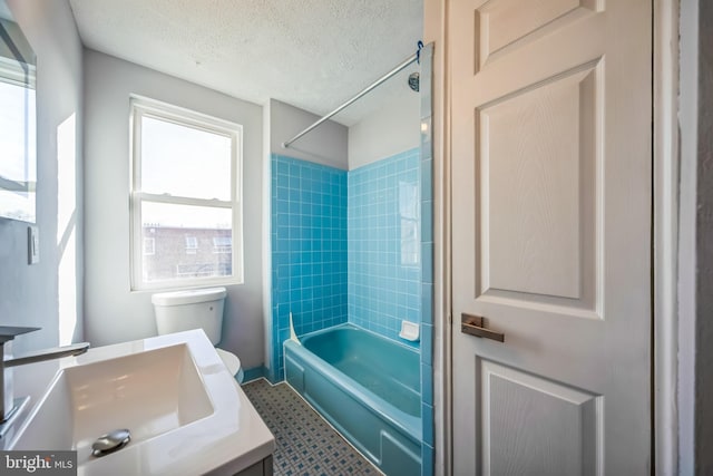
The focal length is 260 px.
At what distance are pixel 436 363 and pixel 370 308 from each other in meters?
1.46

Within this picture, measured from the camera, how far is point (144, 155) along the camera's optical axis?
5.93ft

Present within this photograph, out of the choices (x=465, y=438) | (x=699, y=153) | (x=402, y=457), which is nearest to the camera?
(x=699, y=153)

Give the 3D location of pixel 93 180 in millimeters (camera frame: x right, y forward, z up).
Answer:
(-1612, 1576, 355)

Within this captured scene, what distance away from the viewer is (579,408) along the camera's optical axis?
26.7 inches

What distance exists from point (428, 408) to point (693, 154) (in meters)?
1.05

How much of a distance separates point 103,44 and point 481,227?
2.32m

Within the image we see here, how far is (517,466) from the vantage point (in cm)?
79

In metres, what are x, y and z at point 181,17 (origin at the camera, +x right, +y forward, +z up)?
(-0.92, 1.35, 1.16)

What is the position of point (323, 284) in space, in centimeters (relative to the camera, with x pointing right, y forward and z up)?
(-31, 246, -45)

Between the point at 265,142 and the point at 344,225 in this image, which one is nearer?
the point at 265,142

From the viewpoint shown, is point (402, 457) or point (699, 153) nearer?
point (699, 153)

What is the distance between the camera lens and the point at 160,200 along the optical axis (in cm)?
184

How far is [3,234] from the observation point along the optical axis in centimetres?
63

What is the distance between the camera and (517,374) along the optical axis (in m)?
0.79

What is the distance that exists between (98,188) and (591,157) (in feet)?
7.84

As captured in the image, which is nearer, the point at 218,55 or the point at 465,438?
the point at 465,438

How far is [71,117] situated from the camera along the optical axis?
1269 millimetres

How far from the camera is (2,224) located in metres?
0.62

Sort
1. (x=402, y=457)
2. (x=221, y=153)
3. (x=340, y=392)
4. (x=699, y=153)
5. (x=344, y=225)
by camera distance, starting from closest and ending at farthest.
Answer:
(x=699, y=153) → (x=402, y=457) → (x=340, y=392) → (x=221, y=153) → (x=344, y=225)

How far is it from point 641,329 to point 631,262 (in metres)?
0.15

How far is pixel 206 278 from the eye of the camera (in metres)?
2.01

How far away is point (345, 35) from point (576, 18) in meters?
1.20
